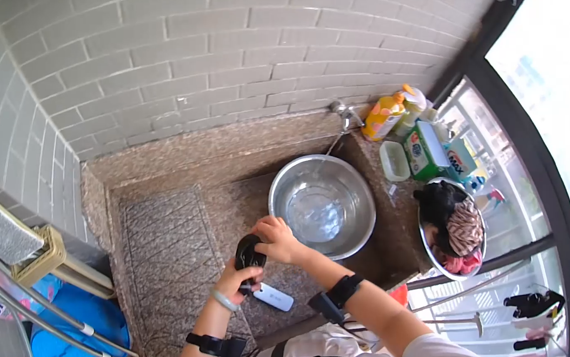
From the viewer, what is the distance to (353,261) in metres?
1.074

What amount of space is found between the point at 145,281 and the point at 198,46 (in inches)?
24.02

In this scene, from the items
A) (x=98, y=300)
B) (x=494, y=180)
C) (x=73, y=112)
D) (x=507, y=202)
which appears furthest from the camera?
(x=494, y=180)

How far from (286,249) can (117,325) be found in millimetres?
627

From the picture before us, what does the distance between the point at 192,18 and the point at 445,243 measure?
87.3 centimetres

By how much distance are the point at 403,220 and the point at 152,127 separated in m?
0.789

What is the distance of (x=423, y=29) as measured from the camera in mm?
550

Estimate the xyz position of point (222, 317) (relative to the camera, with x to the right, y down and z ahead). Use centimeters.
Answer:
(-11.4, 25.8, 41.5)

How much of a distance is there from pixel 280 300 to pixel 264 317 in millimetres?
81

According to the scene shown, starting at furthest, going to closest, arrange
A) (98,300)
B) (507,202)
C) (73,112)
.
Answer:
1. (507,202)
2. (98,300)
3. (73,112)

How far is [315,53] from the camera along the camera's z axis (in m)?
0.541

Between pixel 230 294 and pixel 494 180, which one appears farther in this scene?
pixel 494 180

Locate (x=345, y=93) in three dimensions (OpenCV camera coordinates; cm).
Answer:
(18.1, -25.3, 71.8)

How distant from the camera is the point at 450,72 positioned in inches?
29.55

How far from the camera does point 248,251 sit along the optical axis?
48.2 cm

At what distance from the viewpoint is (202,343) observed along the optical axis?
359mm

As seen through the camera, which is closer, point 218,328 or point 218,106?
point 218,328

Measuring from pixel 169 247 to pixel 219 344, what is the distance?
15.18 inches

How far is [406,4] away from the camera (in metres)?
0.466

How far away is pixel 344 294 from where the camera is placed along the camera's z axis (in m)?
0.404

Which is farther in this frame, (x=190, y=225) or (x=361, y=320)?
(x=190, y=225)

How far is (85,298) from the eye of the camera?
0.527 meters

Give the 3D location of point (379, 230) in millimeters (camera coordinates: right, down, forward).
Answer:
(343, 188, 870)
